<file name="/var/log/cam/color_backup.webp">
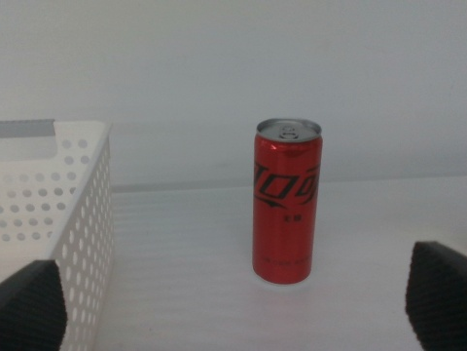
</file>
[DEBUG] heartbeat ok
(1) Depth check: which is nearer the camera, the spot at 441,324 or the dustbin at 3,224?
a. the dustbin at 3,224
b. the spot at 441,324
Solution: b. the spot at 441,324
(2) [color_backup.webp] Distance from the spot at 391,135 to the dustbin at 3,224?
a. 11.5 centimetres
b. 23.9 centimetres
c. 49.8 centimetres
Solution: c. 49.8 centimetres
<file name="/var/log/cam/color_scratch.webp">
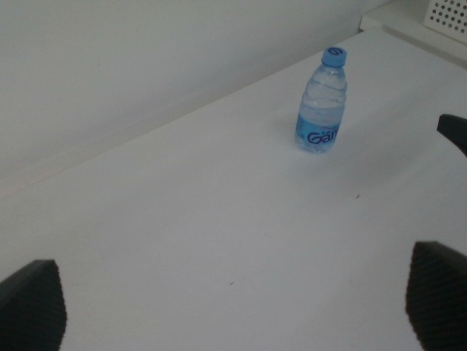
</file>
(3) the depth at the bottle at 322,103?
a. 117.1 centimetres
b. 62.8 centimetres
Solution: b. 62.8 centimetres
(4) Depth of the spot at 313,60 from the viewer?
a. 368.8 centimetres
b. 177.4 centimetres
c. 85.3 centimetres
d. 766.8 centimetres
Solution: c. 85.3 centimetres
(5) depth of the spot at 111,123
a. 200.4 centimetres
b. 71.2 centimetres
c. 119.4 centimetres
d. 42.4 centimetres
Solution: b. 71.2 centimetres
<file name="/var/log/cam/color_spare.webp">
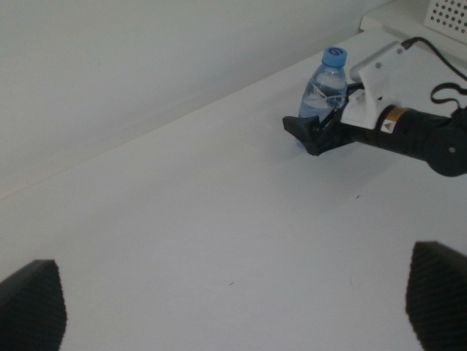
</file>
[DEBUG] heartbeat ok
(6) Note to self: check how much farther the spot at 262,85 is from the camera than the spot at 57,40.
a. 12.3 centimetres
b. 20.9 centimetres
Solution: b. 20.9 centimetres
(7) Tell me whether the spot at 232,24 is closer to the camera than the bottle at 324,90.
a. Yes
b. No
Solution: b. No
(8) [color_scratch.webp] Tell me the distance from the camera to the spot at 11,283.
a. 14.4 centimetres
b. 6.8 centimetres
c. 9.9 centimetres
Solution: c. 9.9 centimetres
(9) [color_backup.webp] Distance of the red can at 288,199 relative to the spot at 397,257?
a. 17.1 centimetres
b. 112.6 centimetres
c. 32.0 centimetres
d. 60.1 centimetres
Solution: a. 17.1 centimetres
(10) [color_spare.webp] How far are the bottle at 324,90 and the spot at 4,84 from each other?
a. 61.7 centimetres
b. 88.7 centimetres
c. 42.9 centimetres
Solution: c. 42.9 centimetres
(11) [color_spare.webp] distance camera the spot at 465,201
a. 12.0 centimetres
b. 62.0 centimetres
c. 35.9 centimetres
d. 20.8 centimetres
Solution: b. 62.0 centimetres
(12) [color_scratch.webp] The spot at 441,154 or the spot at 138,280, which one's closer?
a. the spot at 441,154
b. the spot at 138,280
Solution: b. the spot at 138,280
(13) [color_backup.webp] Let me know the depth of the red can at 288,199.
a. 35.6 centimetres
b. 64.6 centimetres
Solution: a. 35.6 centimetres
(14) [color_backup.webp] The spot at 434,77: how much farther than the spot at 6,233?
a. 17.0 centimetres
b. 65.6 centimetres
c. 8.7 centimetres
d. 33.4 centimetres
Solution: a. 17.0 centimetres
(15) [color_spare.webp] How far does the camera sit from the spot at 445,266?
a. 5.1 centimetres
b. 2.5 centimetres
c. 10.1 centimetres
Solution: c. 10.1 centimetres
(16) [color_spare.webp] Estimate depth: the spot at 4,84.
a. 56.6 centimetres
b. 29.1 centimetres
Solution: a. 56.6 centimetres
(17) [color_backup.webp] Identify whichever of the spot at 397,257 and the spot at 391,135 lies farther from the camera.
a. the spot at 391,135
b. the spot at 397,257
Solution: a. the spot at 391,135
